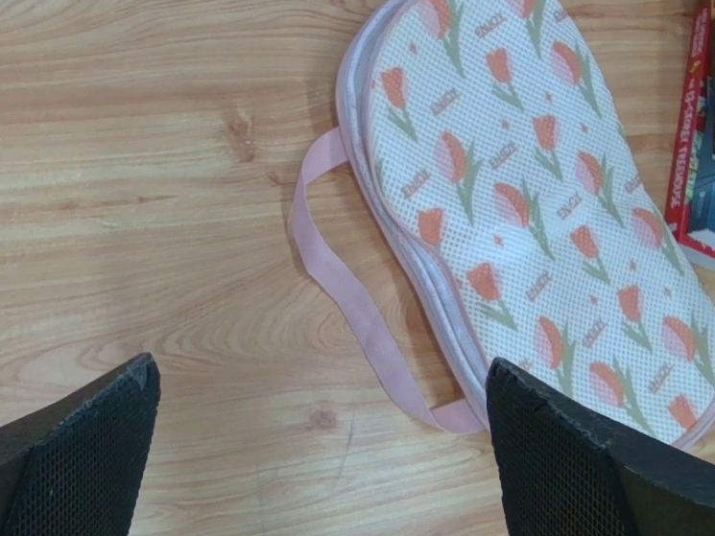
Query: Find out if the spot at x=103, y=218 is farther than 20 cm from the camera
Write 1 for yes and 0 for no.
Result: 1
Query: Can you measure the spot at x=11, y=92 to the spot at x=103, y=218? Tell me briefly.
Result: Approximately 8 cm.
Query: i need the depth for the spot at x=660, y=179
Tell me briefly.
Result: Around 45 cm.
Query: Would you say the spot at x=332, y=140 lies more than 20 cm from where the camera is? Write 1 for yes and 0 for no.
Result: 1
